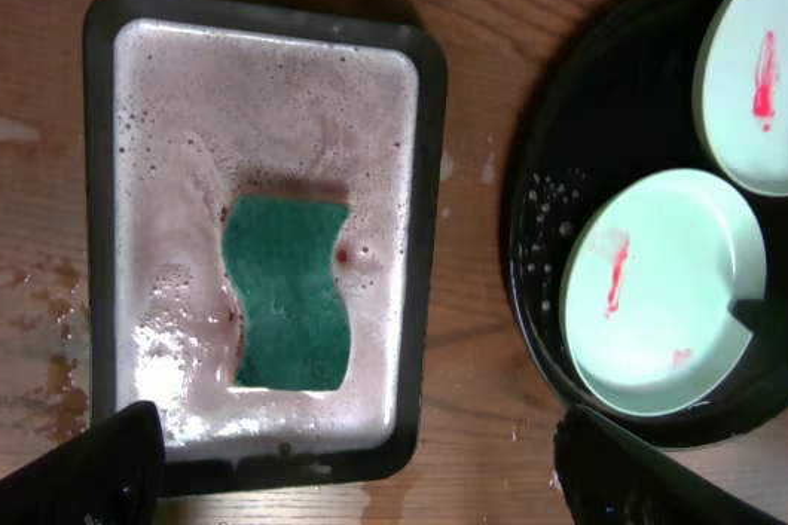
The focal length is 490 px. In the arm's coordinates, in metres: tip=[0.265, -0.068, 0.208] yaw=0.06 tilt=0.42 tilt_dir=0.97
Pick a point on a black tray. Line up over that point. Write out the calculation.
Black tray: at (283, 470)
Where the gripper would land: (272, 276)
Offset right in the picture ~ 0.005 m
Offset up in the picture ~ -0.124 m
Picture right, in the arm's axes = (cos(yaw), sin(yaw)) = (cos(0.06), sin(0.06)) = (0.998, 0.060)
Picture up, in the arm's axes = (-sin(yaw), cos(yaw)) = (-0.060, 0.998)
Move = offset right * picture right + offset up * picture up = 0.005 * (0.998, 0.060) + (-0.124) * (-0.060, 0.998) = (0.012, -0.123) m
Goal = tip + move = (0.265, -0.068) + (0.012, -0.123) = (0.277, -0.191) m
Distance to move = sqrt(0.012**2 + (-0.123)**2) = 0.124 m
Lined up before the move (within 0.02 m)? 0.124 >= 0.02, so no
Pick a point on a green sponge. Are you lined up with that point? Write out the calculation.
Green sponge: at (283, 229)
Where the gripper would land: (272, 276)
Offset right in the picture ~ 0.007 m
Offset up in the picture ~ 0.027 m
Picture right, in the arm's axes = (cos(yaw), sin(yaw)) = (cos(0.06), sin(0.06)) = (0.998, 0.060)
Picture up, in the arm's axes = (-sin(yaw), cos(yaw)) = (-0.060, 0.998)
Move = offset right * picture right + offset up * picture up = 0.007 * (0.998, 0.060) + 0.027 * (-0.060, 0.998) = (0.005, 0.027) m
Goal = tip + move = (0.265, -0.068) + (0.005, 0.027) = (0.270, -0.041) m
Distance to move = sqrt(0.005**2 + 0.027**2) = 0.027 m
Lined up (within 0.02 m)? 0.027 >= 0.02, so no
